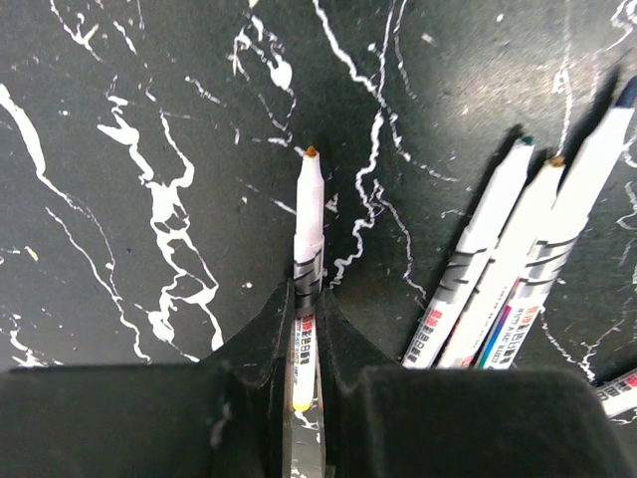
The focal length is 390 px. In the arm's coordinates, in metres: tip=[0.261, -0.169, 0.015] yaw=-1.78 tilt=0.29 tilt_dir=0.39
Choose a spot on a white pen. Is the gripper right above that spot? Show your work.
White pen: pixel (308, 214)
Where the gripper would land: (307, 289)
Gap right in the picture ~ 0.002 m
Gap up in the picture ~ 0.037 m
Picture right, in the arm's axes = (cos(yaw), sin(yaw)) = (cos(-1.78), sin(-1.78)) = (-0.208, -0.978)
Picture up, in the arm's axes = (-sin(yaw), cos(yaw)) = (0.978, -0.208)
Move = gap right * picture right + gap up * picture up = 0.002 * (-0.208, -0.978) + 0.037 * (0.978, -0.208) = (0.036, -0.010) m
Goal = tip + move = (0.261, -0.169) + (0.036, -0.010) = (0.297, -0.179) m
Length of the move = sqrt(0.036**2 + (-0.010)**2) = 0.037 m
Lined up (within 0.02 m)? 0.037 >= 0.02, so no
